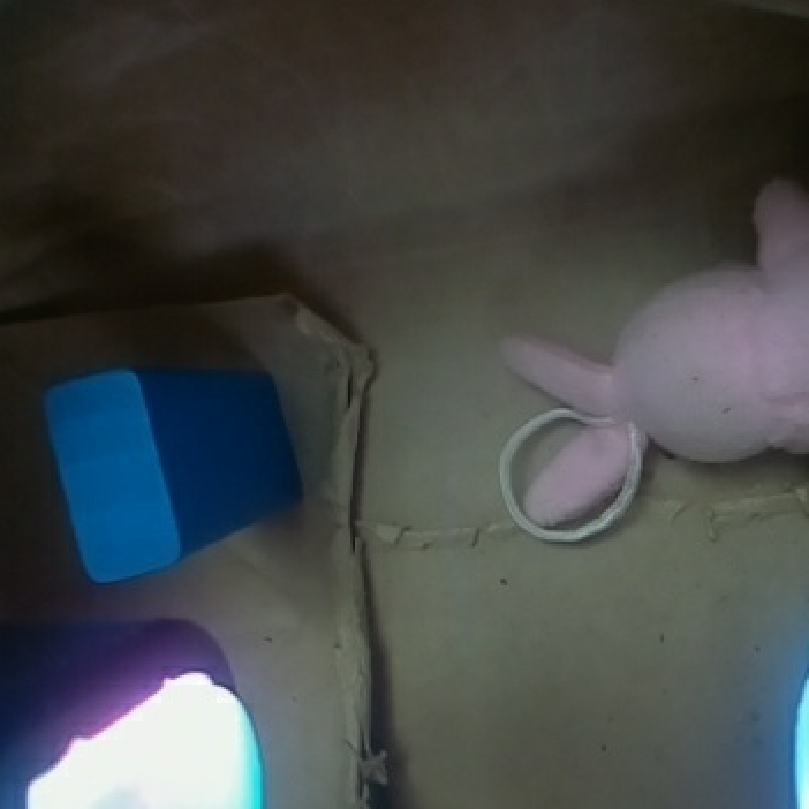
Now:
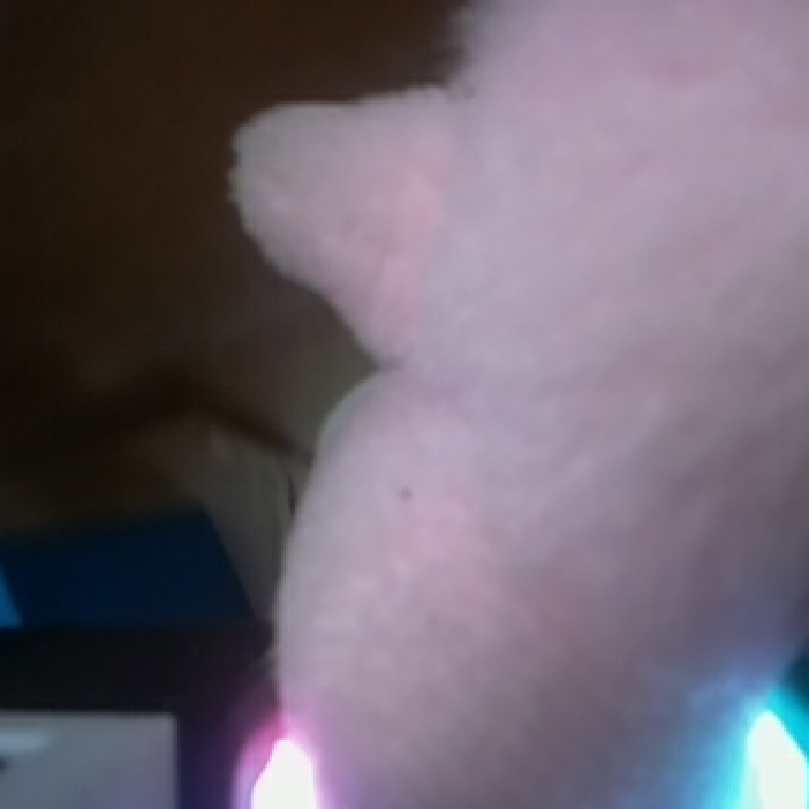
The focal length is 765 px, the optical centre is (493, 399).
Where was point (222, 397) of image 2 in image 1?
[303, 282]
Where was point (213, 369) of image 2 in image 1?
[300, 256]
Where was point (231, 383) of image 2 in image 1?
[314, 271]
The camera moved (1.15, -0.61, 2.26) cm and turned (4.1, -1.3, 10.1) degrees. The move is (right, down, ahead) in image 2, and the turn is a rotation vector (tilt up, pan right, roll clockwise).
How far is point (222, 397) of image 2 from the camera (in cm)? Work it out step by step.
In image 1: (303, 282)
Lens distortion: small
Without the rotation = (303, 282) rotated by (-4.1, 1.3, -10.1) degrees = (310, 371)
Shift in x = 310 - 222 = 88 px
Pixels from centre = 310 - 493 = -183 px
Depth = (focal length × move right - pixels from centre × move ahead) / shift = (765 × 1.15 - (-183) × 2.26) / 88 = (879.75 - (-413.58)) / 88 = 1293.33 / 88 = 14.7 cm
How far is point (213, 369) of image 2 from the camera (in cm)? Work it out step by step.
In image 1: (300, 256)
Lens distortion: small
Without the rotation = (300, 256) rotated by (-4.1, 1.3, -10.1) degrees = (303, 346)
Shift in x = 303 - 213 = 90 px
Pixels from centre = 303 - 493 = -190 px
Depth = (focal length × move right - pixels from centre × move ahead) / shift = (765 × 1.15 - (-190) × 2.26) / 90 = (879.75 - (-429.4)) / 90 = 1309.15 / 90 = 14.5 cm
